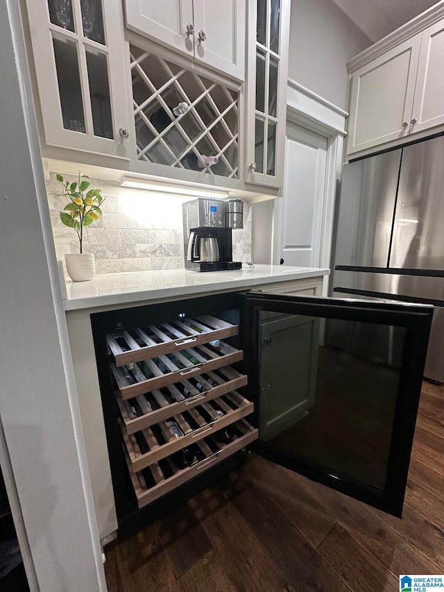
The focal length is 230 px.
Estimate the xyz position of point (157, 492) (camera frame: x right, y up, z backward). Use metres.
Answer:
(-0.22, -0.67, -0.80)

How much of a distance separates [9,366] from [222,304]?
2.26 ft

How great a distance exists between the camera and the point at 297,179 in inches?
80.6

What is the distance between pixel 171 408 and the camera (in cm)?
85

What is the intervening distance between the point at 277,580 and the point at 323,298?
0.96m

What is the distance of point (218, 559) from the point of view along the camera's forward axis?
839 mm

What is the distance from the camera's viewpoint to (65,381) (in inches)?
20.4

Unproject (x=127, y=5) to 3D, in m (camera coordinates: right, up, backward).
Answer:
(-0.34, 1.06, -0.86)

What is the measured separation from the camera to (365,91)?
6.68 feet

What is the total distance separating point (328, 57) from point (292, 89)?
653mm

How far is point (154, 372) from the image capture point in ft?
3.00

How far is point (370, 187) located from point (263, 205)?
970 mm

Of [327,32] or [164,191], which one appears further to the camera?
[327,32]

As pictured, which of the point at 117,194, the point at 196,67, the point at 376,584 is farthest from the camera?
the point at 117,194

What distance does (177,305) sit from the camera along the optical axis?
2.87 feet

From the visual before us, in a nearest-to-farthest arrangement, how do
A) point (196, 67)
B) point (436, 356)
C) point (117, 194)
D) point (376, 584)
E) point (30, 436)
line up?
point (30, 436)
point (376, 584)
point (196, 67)
point (117, 194)
point (436, 356)

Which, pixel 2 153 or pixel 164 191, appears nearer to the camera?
pixel 2 153

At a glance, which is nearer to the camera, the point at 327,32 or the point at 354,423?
the point at 354,423

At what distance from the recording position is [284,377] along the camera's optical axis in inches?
49.4

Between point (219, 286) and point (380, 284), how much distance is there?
1727 mm

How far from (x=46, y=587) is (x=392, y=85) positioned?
3.24 metres

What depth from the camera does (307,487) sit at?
43.4 inches

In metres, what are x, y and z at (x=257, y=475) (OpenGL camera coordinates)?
(0.17, -0.89, -1.16)
